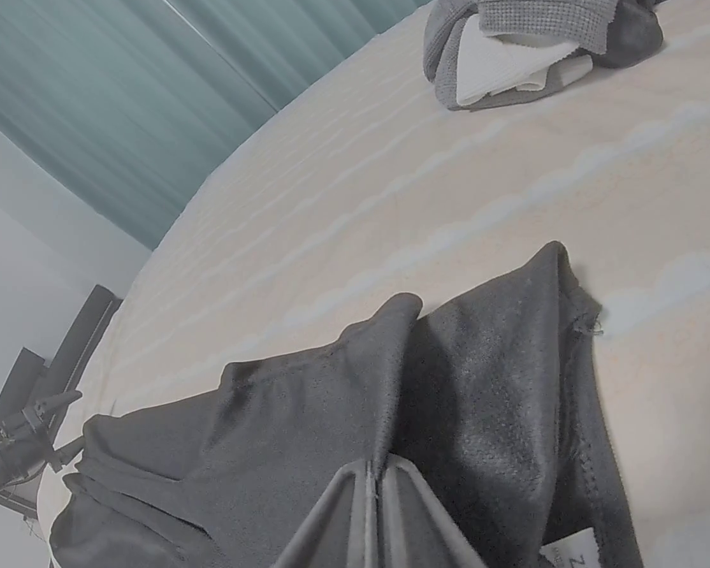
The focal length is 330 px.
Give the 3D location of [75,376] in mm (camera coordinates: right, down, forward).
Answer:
(-1752, 562, 1656)

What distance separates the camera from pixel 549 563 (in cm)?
6.2

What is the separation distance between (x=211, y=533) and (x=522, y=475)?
151 millimetres

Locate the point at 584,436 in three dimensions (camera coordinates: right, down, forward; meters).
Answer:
(0.065, 0.043, 0.076)

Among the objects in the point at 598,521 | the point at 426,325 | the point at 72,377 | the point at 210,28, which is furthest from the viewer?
the point at 72,377

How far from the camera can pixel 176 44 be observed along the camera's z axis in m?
1.213

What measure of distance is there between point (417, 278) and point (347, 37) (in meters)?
1.434

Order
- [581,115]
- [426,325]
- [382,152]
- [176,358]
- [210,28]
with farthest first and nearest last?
1. [210,28]
2. [176,358]
3. [382,152]
4. [581,115]
5. [426,325]

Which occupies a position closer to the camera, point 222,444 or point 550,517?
point 550,517

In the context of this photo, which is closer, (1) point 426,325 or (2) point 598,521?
(2) point 598,521

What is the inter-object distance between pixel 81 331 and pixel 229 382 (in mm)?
2396

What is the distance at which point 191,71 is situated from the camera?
131.8 cm

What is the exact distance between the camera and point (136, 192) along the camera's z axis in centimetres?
190.1

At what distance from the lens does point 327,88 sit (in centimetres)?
76.6

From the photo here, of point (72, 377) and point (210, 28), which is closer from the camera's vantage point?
point (210, 28)

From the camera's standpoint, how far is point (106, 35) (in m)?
1.140

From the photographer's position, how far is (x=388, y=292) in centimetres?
17.5

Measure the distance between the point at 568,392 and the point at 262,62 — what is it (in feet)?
5.387

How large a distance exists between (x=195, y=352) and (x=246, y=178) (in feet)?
1.533

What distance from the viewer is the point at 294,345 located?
0.204 metres

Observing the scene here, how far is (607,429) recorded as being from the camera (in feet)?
0.254

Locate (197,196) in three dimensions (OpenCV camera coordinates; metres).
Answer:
(-0.604, -0.337, 1.183)

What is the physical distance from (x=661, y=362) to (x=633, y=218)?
61mm
